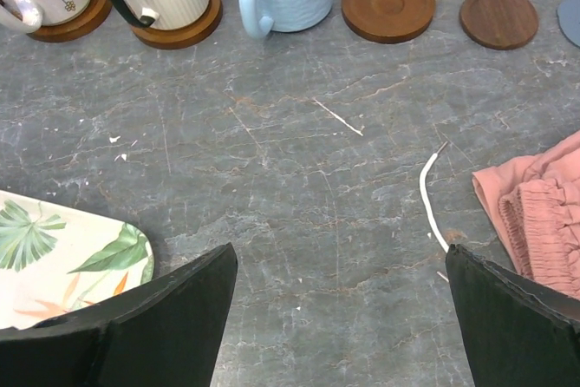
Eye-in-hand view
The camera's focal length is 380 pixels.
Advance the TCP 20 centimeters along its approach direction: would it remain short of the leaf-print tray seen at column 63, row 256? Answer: no
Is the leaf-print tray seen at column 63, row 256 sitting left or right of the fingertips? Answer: left
